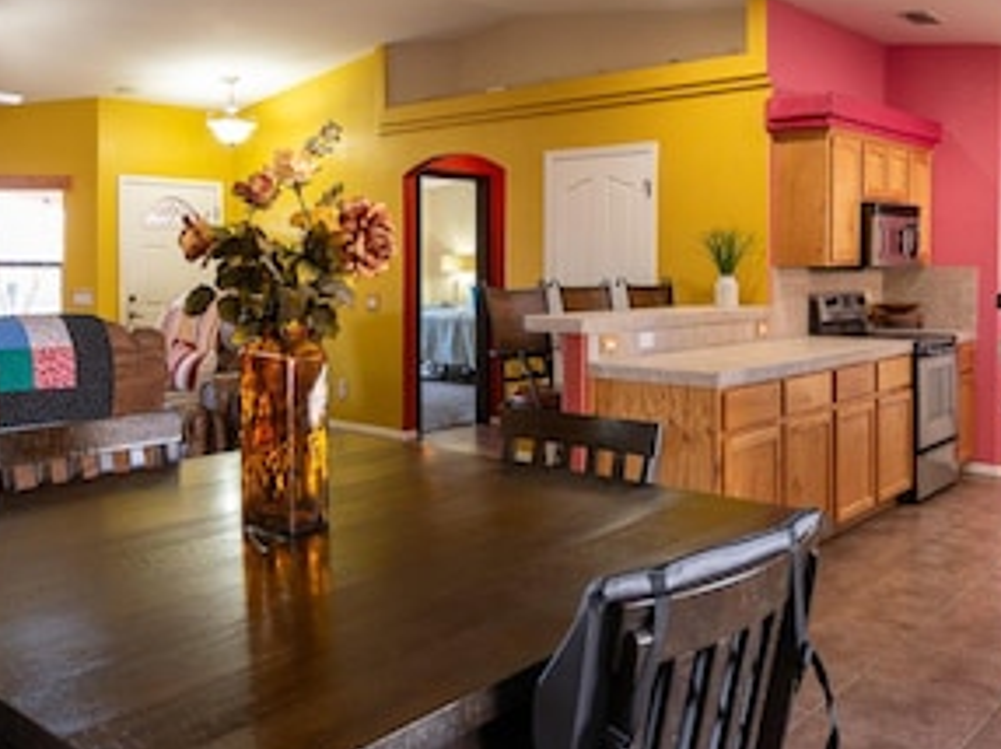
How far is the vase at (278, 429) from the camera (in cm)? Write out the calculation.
Edge pixels: (284, 342), (284, 541)
Actual span ≈ 35.0 cm
Apparent span = 541 - 342 = 199 px
Focal length ≈ 1000 px
Depth = focal length · actual span / apparent span = 1000 · 35.0 / 199 = 175.9 cm
